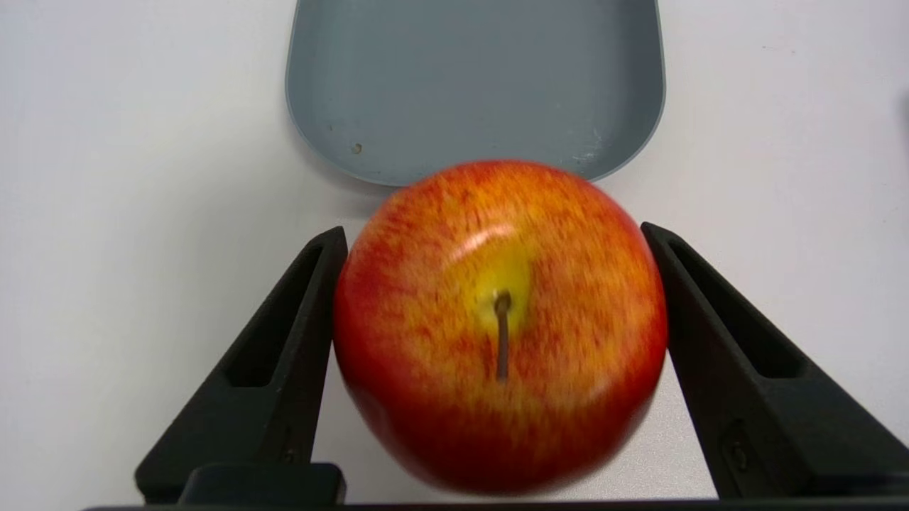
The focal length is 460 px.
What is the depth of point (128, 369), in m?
0.16
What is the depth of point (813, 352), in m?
0.16
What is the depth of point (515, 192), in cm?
9.0
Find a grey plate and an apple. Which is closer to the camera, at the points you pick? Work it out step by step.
Grey plate: at (434, 82), depth: about 18.7 cm
Apple: at (500, 302), depth: about 8.3 cm
Compare the depths: 8.3 < 18.7
Closer: apple
